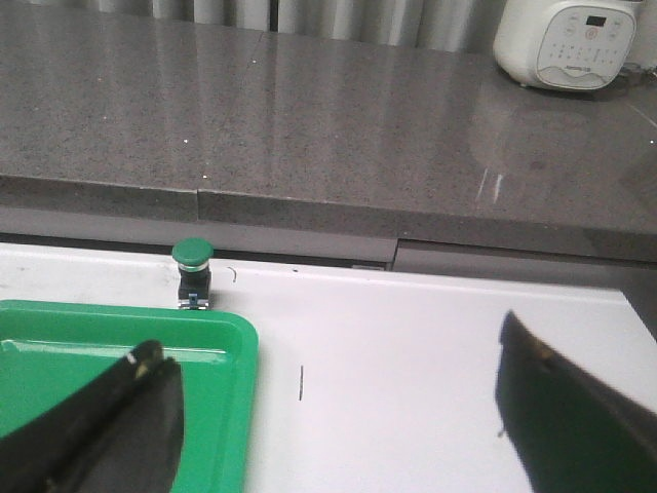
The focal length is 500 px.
Determine if the end effector, advanced 600 mm along its pointing direction, would still be short of the green button.
(A) No
(B) Yes
A
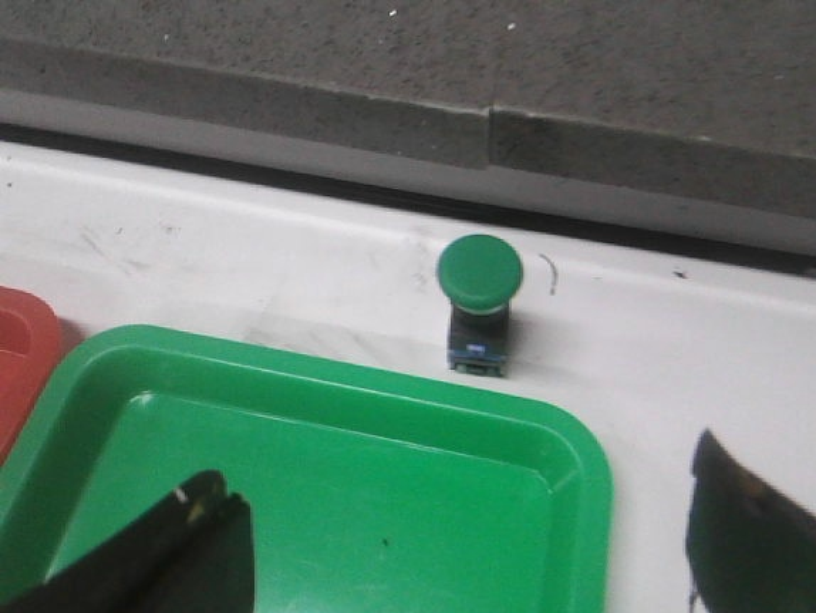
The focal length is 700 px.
Determine if the end effector, advanced 100 mm along its pointing direction, would still be short of the green button.
(A) Yes
(B) No
A
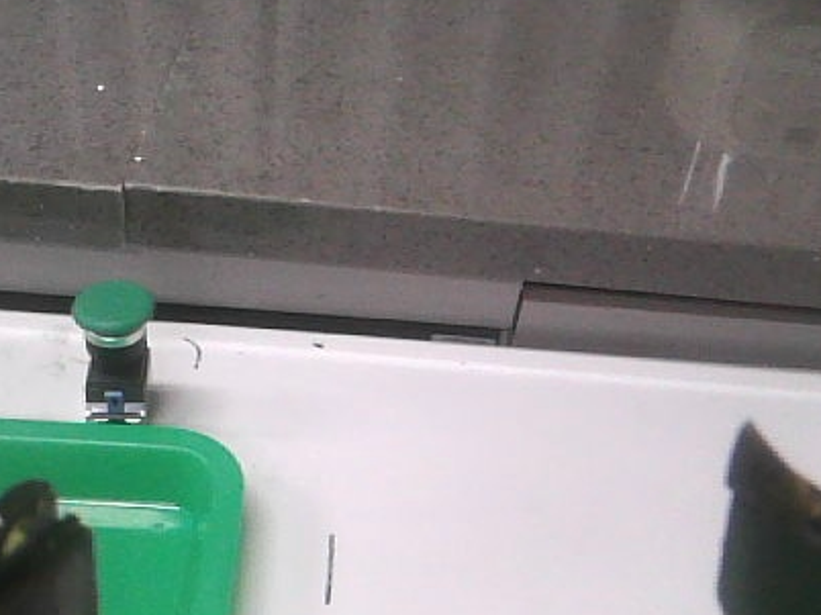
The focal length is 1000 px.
Determine if the end effector, advanced 100 mm along its pointing direction, would still be short of the green button.
(A) Yes
(B) No
A
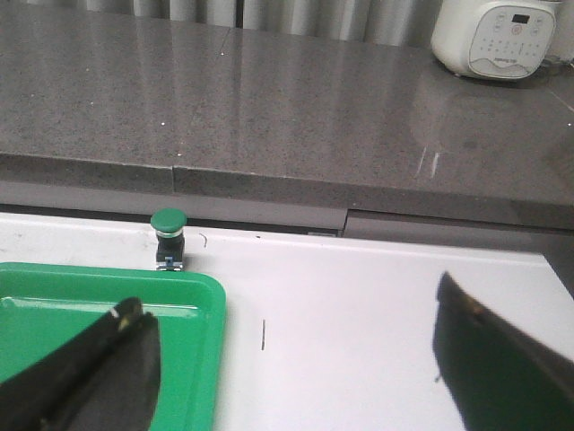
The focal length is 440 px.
Determine if the end effector, advanced 600 mm along its pointing direction, would still be short of the green button.
(A) Yes
(B) No
B
